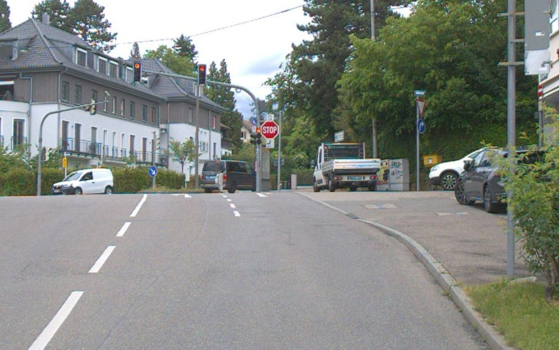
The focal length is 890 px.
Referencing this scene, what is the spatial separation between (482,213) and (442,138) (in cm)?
1933

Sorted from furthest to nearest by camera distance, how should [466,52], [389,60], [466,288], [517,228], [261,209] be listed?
[389,60], [466,52], [261,209], [466,288], [517,228]

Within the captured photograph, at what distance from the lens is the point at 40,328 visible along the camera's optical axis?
7.88m

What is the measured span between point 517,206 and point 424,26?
1196 inches

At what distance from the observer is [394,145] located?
42666 millimetres

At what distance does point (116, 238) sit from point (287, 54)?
4111 cm

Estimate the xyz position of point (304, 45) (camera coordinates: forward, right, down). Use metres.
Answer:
(55.14, 1.59, -7.61)

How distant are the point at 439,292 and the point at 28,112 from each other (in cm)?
6404

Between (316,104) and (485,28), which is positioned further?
(316,104)

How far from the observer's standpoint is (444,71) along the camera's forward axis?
124 ft

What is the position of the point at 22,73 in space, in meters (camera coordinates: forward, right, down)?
(70.63, -20.56, -7.70)

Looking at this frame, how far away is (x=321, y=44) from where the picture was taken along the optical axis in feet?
179

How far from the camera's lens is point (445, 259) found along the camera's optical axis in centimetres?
1221

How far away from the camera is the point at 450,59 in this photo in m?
37.5

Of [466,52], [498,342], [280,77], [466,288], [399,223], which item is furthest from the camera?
[280,77]

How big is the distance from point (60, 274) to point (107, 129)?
6823 cm

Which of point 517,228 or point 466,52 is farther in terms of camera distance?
point 466,52

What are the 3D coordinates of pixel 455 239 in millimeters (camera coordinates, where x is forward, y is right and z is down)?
(14937, 2900, 1010)

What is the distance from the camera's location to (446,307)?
29.7 feet

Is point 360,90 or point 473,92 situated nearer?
point 473,92

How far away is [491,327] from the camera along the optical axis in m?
7.69

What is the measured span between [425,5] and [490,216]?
2021 centimetres

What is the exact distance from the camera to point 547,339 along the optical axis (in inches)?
264
